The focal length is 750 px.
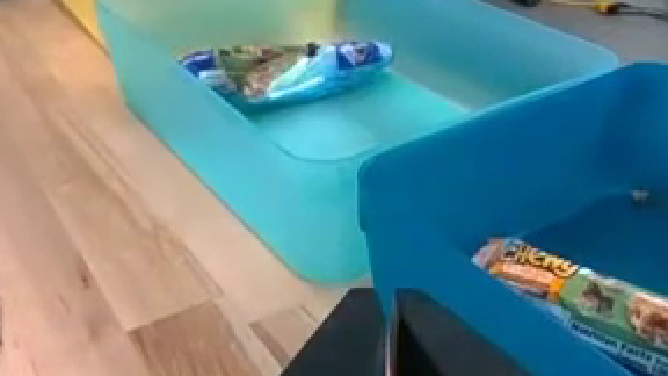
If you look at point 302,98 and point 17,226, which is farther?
point 302,98

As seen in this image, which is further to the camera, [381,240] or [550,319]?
[381,240]

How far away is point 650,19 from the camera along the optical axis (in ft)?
9.624

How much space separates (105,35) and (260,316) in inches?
9.11

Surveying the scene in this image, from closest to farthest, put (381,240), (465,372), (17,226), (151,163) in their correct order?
(465,372) → (381,240) → (17,226) → (151,163)

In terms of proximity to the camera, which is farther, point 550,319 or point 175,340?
point 175,340

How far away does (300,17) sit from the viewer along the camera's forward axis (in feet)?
1.762

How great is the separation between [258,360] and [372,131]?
195 millimetres

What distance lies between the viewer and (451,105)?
1.554 feet

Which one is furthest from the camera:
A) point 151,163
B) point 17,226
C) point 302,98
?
point 302,98

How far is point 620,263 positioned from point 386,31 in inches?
9.46

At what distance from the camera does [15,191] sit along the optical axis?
1.258 feet

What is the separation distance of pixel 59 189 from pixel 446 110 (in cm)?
23.0

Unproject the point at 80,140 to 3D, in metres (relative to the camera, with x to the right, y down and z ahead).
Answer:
(-0.146, -0.027, 0.431)

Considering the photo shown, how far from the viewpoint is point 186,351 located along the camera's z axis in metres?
0.290

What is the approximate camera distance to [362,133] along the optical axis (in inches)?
17.49

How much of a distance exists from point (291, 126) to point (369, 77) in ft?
0.245

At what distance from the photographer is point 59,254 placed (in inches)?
13.38

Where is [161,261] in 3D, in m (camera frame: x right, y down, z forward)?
(-0.077, 0.033, 0.338)

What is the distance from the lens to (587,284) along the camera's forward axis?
0.297 m

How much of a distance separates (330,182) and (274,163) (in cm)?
3.1

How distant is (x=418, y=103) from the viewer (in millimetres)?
477

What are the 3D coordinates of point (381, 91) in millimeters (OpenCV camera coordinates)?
(30, -62, 490)
